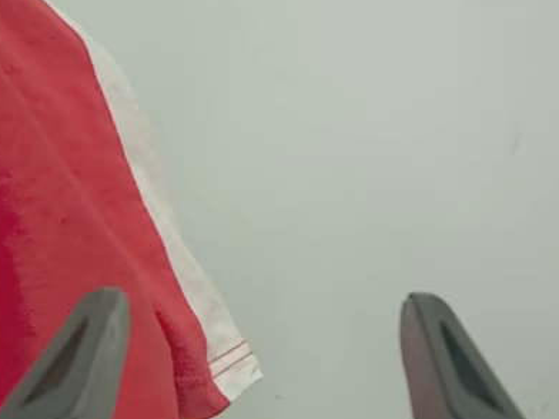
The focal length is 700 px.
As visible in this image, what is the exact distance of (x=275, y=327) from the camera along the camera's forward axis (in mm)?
756

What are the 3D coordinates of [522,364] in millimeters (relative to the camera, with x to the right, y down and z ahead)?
(246, 157, 697)

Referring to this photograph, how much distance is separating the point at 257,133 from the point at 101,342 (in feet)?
2.024

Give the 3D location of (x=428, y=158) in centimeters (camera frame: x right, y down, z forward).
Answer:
(14.1, -4.8, 67.0)

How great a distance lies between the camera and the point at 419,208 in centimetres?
68.4

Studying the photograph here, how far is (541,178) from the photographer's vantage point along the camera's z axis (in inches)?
25.56

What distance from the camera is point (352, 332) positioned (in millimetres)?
736

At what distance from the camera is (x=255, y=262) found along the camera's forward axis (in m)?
0.742

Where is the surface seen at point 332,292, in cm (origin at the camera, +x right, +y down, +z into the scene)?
(5.5, 8.8, 73.0)

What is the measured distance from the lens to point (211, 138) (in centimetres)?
72.0

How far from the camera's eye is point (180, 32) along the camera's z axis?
699 millimetres

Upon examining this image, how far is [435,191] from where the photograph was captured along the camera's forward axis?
0.676 meters

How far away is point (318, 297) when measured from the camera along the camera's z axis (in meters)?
0.734
